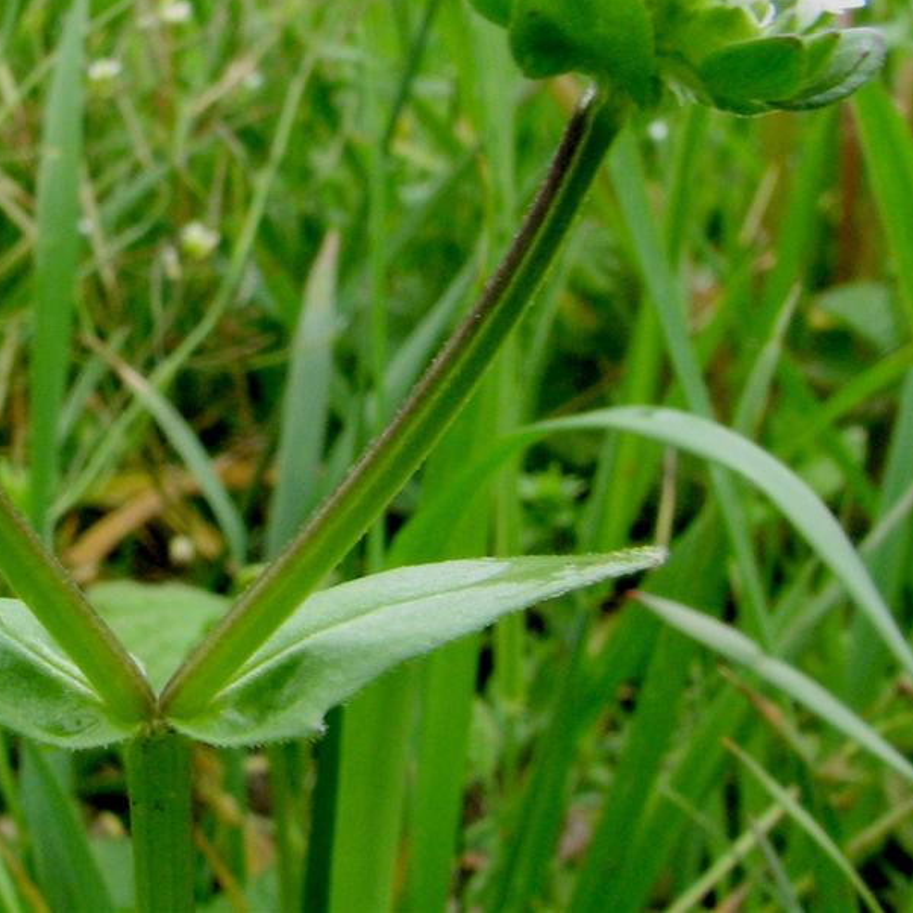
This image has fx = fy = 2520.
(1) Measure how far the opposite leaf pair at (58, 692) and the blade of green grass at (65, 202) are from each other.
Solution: Roughly 3.2 cm.
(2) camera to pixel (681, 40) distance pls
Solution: About 6.6 cm from the camera.
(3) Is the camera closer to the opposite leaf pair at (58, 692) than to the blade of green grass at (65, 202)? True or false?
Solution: True
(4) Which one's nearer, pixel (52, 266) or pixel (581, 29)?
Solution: Pixel (581, 29), it seems.
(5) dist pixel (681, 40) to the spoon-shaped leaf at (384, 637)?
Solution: Around 1.8 cm.
